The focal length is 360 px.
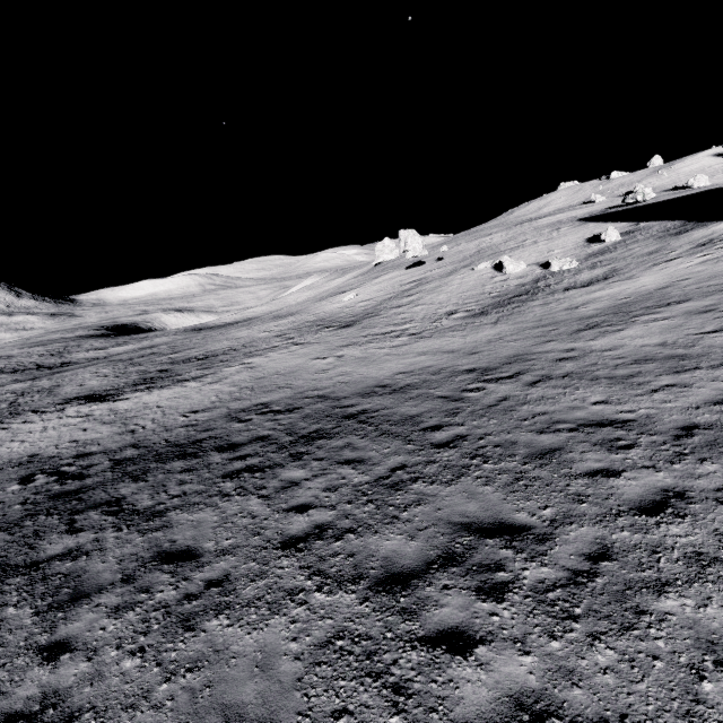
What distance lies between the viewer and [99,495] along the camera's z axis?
10500 mm

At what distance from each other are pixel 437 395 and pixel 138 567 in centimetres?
894

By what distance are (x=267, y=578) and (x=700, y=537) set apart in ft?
20.4

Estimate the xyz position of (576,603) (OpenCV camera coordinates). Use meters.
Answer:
(2.58, 2.90, 4.33)

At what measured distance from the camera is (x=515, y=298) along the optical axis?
75.0ft

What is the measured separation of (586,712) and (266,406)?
14.0 metres

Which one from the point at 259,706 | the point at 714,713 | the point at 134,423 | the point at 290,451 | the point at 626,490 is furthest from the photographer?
the point at 134,423

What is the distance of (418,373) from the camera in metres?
14.9

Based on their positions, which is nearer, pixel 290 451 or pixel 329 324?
pixel 290 451

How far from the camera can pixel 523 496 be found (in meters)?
6.34

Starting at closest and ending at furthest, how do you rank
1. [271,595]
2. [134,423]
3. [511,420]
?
1. [271,595]
2. [511,420]
3. [134,423]

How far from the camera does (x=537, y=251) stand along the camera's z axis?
32.6 meters

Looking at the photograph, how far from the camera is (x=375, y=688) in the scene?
392cm

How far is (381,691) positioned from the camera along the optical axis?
3.88 meters

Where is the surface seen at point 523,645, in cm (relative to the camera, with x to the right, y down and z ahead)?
(180, 315, 401)

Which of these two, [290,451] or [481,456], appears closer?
[481,456]

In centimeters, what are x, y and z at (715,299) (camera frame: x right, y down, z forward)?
(1264, -220, 1291)

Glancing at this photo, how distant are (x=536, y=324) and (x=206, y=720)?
1699cm

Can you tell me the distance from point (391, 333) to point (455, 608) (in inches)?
798

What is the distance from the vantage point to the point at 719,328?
1086 centimetres

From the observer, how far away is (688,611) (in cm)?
395

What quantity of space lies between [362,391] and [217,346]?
3127 centimetres

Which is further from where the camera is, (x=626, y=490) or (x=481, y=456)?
(x=481, y=456)
